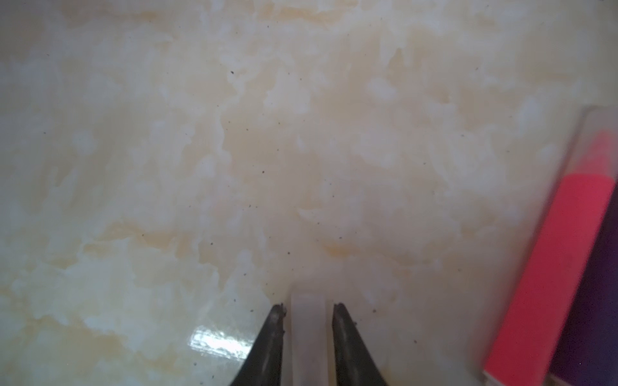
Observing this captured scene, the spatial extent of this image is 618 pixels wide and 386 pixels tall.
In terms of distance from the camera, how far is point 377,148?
0.12 m

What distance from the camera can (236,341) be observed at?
0.10 m

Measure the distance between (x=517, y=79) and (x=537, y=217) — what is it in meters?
0.07

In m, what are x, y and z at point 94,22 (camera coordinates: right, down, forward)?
(-0.140, -0.106, 0.142)

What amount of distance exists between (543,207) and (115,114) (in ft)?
0.78

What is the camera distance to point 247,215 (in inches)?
4.48

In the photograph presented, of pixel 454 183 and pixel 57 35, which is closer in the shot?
pixel 454 183

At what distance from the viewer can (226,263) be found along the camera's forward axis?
0.360 ft

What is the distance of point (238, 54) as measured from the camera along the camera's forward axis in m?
0.13

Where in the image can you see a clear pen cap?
(307, 321)

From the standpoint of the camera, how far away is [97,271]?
11.3 centimetres

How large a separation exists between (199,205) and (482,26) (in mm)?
187

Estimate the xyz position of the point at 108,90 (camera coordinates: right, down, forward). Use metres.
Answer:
(-0.121, -0.060, 0.132)

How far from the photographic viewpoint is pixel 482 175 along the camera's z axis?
11.0 cm

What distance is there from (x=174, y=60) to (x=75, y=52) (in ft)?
0.22

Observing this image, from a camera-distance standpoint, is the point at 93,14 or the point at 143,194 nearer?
the point at 143,194

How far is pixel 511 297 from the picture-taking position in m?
0.10
